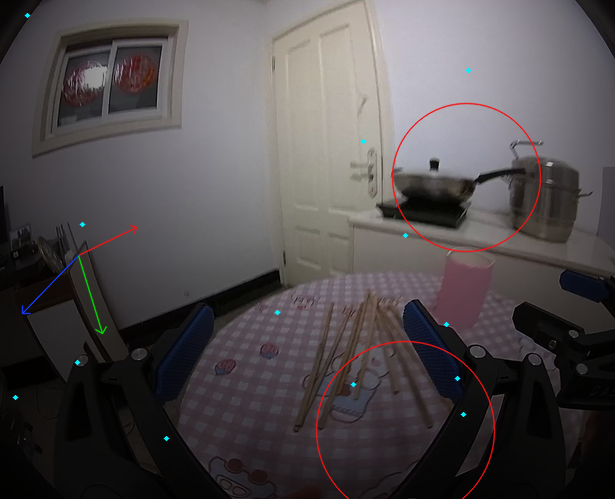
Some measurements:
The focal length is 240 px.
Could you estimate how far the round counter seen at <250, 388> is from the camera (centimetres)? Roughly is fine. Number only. 23
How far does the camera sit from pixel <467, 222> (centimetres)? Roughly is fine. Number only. 66
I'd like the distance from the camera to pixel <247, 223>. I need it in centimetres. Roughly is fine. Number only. 169
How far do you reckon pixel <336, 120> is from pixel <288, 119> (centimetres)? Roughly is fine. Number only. 41
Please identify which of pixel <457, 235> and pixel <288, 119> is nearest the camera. pixel <457, 235>
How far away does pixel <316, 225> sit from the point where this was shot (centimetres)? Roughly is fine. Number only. 156
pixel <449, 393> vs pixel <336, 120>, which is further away pixel <336, 120>
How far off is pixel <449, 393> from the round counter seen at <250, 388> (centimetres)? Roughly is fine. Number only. 24
